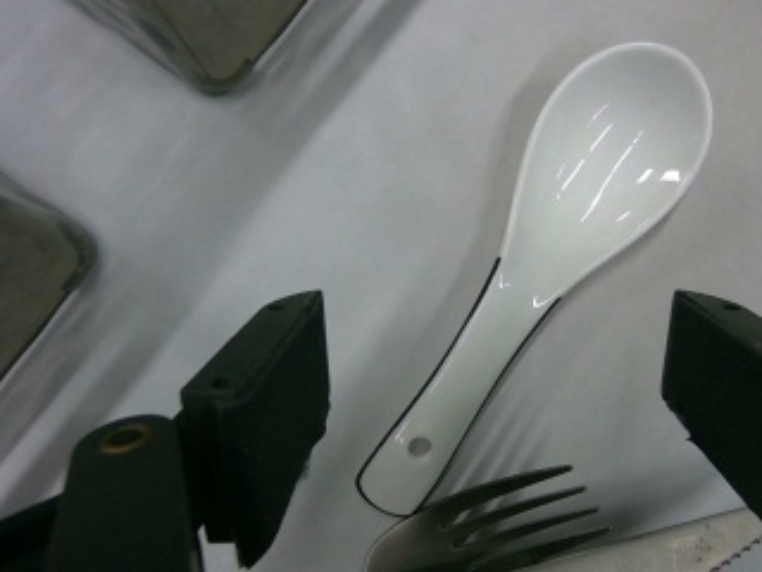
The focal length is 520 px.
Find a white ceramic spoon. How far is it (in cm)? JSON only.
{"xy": [620, 134], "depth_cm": 13.8}
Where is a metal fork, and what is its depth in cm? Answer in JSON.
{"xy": [434, 542], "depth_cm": 12.9}
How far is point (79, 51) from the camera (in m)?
0.138
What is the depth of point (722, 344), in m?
0.082
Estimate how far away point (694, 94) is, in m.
0.129
